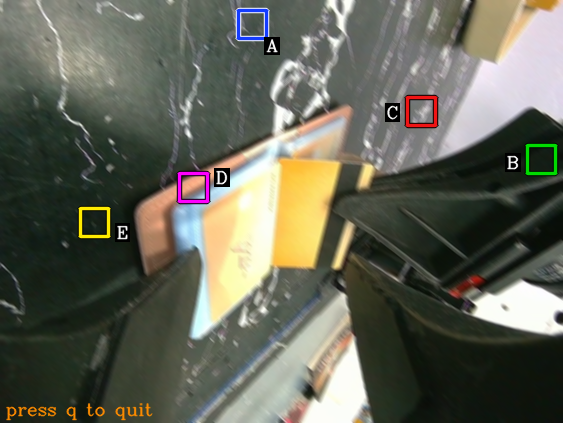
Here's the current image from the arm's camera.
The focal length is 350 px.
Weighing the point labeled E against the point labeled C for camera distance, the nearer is the point labeled E.
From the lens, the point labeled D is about 14 cm away.
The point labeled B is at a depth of 17 cm.
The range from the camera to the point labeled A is 13 cm.
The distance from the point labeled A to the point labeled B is 15 cm.
